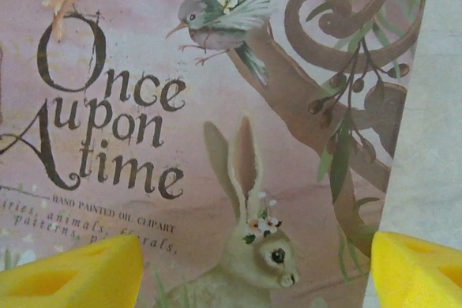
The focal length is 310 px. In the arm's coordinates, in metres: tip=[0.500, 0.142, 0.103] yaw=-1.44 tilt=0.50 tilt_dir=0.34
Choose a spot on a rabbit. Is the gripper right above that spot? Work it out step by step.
Rabbit: pixel (257, 264)
Going straight down, the gripper lands at: (256, 242)
Offset right in the picture ≈ 0.000 m
Offset up in the picture ≈ -0.007 m
Picture right, in the arm's axes = (cos(yaw), sin(yaw)) = (cos(-1.44), sin(-1.44)) = (0.130, -0.991)
Picture up, in the arm's axes = (-sin(yaw), cos(yaw)) = (0.991, 0.130)
Move = offset right × picture right + offset up × picture up = 0.000 × (0.130, -0.991) + (-0.007) × (0.991, 0.130) = (-0.007, -0.001) m
Goal = tip + move = (0.500, 0.142) + (-0.007, -0.001) = (0.493, 0.141) m
Length of the move = √((-0.007)² + (-0.001)²) = 0.007 m
Lined up (within 0.02 m)? 0.007 < 0.02, so yes
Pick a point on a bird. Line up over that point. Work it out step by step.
Bird: pixel (219, 20)
Going straight down, the gripper lands at: (256, 242)
Offset right in the picture ≈ -0.012 m
Offset up in the picture ≈ 0.072 m
Picture right, in the arm's axes = (cos(yaw), sin(yaw)) = (cos(-1.44), sin(-1.44)) = (0.130, -0.991)
Picture up, in the arm's axes = (-sin(yaw), cos(yaw)) = (0.991, 0.130)
Move = offset right × picture right + offset up × picture up = -0.012 × (0.130, -0.991) + 0.072 × (0.991, 0.130) = (0.070, 0.021) m
Goal = tip + move = (0.500, 0.142) + (0.070, 0.021) = (0.570, 0.163) m
Length of the move = √(0.070² + 0.021²) = 0.073 m
Lined up before the move (within 0.02 m)? 0.073 ≥ 0.02, so no
